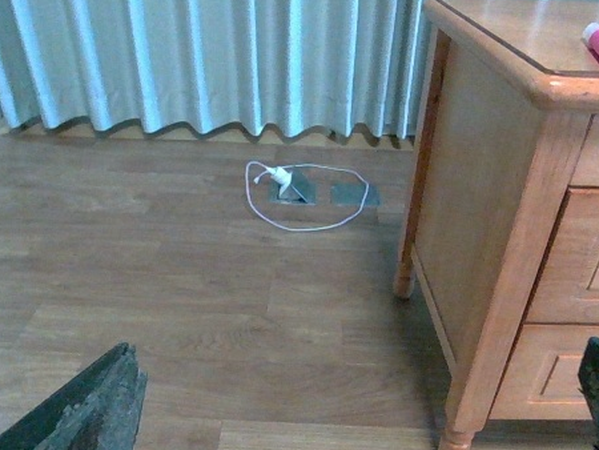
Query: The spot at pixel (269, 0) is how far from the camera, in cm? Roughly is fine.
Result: 141 centimetres
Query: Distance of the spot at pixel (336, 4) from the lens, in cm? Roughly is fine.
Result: 142 centimetres
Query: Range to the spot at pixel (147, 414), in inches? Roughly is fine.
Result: 29 inches
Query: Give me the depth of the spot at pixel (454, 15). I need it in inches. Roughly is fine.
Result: 24 inches
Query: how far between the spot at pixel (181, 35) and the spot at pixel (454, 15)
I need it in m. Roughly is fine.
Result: 1.00 metres
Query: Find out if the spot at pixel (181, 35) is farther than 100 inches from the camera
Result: nope
